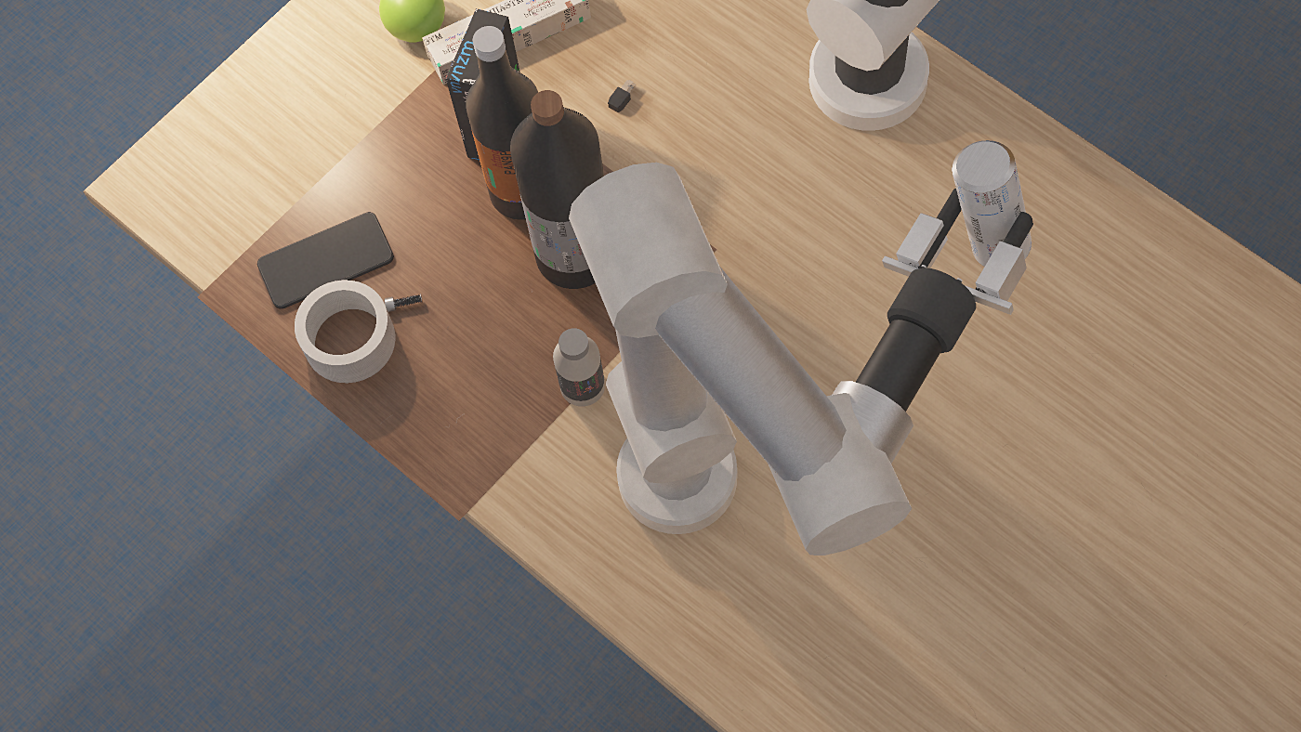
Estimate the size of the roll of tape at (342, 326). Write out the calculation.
True size ≈ 11.1 cm
Endpoints: (322, 285), (368, 377)
Size in pixels = sqrt((368 - 322)^2 + (377 - 285)^2) = 103 px
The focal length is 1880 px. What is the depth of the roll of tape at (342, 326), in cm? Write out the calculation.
Depth = focal length * true size / size in pixels = 1880 * 11.1 / 103 = 202.6 cm
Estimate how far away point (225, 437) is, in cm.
281.4
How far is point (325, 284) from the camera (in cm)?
200.3
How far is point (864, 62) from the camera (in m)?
1.98
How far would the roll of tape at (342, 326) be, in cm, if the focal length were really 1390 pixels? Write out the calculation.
Depth = focal length * true size / size in pixels = 1390 * 11.1 / 103 = 149.8 cm
